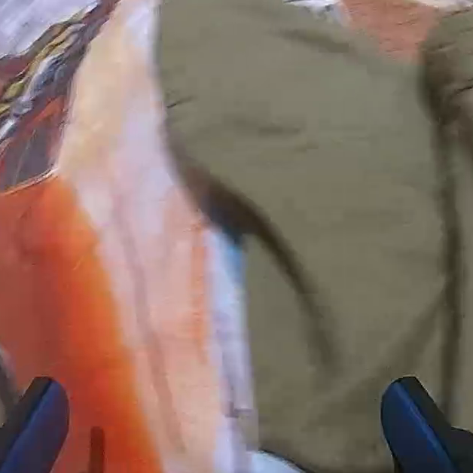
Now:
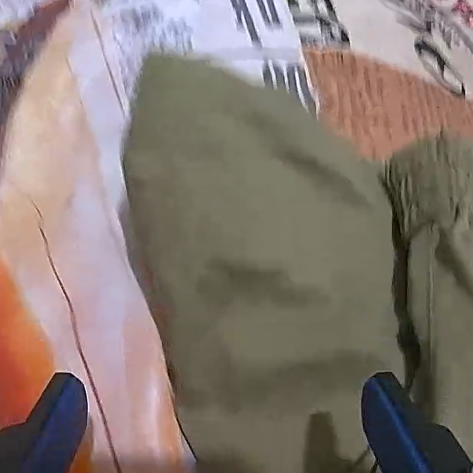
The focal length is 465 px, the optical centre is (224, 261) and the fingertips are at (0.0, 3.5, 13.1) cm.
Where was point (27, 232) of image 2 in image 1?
[89, 158]
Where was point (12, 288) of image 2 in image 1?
[73, 202]
